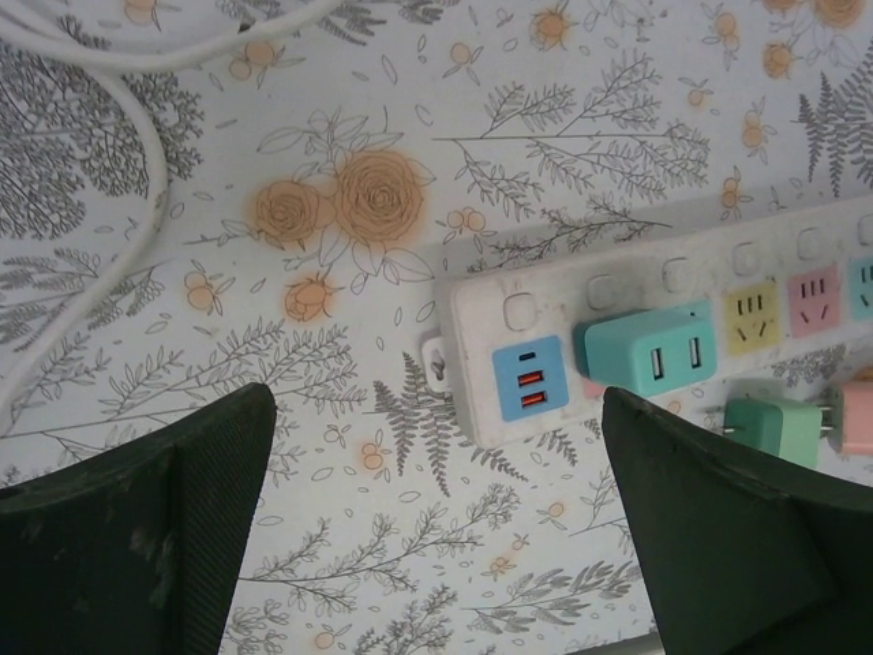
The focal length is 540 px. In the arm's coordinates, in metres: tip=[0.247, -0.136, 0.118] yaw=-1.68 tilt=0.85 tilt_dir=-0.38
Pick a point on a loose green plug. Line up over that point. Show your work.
Loose green plug: pixel (774, 425)
Where the gripper would land: (372, 354)
Gap right in the picture ≈ 0.217 m
Gap up in the picture ≈ -0.045 m
Picture right, in the arm's axes = (cos(yaw), sin(yaw)) = (cos(-1.68), sin(-1.68)) = (-0.109, -0.994)
Picture up, in the arm's axes = (-sin(yaw), cos(yaw)) = (0.994, -0.109)
Move = gap right × picture right + gap up × picture up = 0.217 × (-0.109, -0.994) + (-0.045) × (0.994, -0.109) = (-0.068, -0.211) m
Target = tip + move = (0.247, -0.136) + (-0.068, -0.211) = (0.179, -0.347) m
Length of the move = √((-0.068)² + (-0.211)²) = 0.222 m
Lined up already (within 0.02 m)? 0.222 ≥ 0.02, so no
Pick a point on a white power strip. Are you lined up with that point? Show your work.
White power strip: pixel (643, 287)
Where the gripper would land: (372, 354)
Gap right in the picture ≈ 0.124 m
Gap up in the picture ≈ 0.031 m
Picture right, in the arm's axes = (cos(yaw), sin(yaw)) = (cos(-1.68), sin(-1.68)) = (-0.109, -0.994)
Picture up, in the arm's axes = (-sin(yaw), cos(yaw)) = (0.994, -0.109)
Move = gap right × picture right + gap up × picture up = 0.124 × (-0.109, -0.994) + 0.031 × (0.994, -0.109) = (0.017, -0.127) m
Target = tip + move = (0.247, -0.136) + (0.017, -0.127) = (0.264, -0.263) m
Length of the move = √(0.017² + (-0.127)²) = 0.128 m
Lined up (within 0.02 m)? 0.128 ≥ 0.02, so no
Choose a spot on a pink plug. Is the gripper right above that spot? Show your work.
Pink plug: pixel (855, 415)
Where the gripper would land: (372, 354)
Gap right in the picture ≈ 0.278 m
Gap up in the picture ≈ -0.043 m
Picture right, in the arm's axes = (cos(yaw), sin(yaw)) = (cos(-1.68), sin(-1.68)) = (-0.109, -0.994)
Picture up, in the arm's axes = (-sin(yaw), cos(yaw)) = (0.994, -0.109)
Move = gap right × picture right + gap up × picture up = 0.278 × (-0.109, -0.994) + (-0.043) × (0.994, -0.109) = (-0.073, -0.272) m
Target = tip + move = (0.247, -0.136) + (-0.073, -0.272) = (0.174, -0.408) m
Length of the move = √((-0.073)² + (-0.272)²) = 0.282 m
Lined up (within 0.02 m)? 0.282 ≥ 0.02, so no
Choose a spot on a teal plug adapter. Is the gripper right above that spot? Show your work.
Teal plug adapter: pixel (648, 345)
Where the gripper would land: (372, 354)
Gap right in the picture ≈ 0.095 m
Gap up in the picture ≈ 0.008 m
Picture right, in the arm's axes = (cos(yaw), sin(yaw)) = (cos(-1.68), sin(-1.68)) = (-0.109, -0.994)
Picture up, in the arm's axes = (-sin(yaw), cos(yaw)) = (0.994, -0.109)
Move = gap right × picture right + gap up × picture up = 0.095 × (-0.109, -0.994) + 0.008 × (0.994, -0.109) = (-0.002, -0.095) m
Target = tip + move = (0.247, -0.136) + (-0.002, -0.095) = (0.245, -0.231) m
Length of the move = √((-0.002)² + (-0.095)²) = 0.095 m
Lined up (within 0.02 m)? 0.095 ≥ 0.02, so no
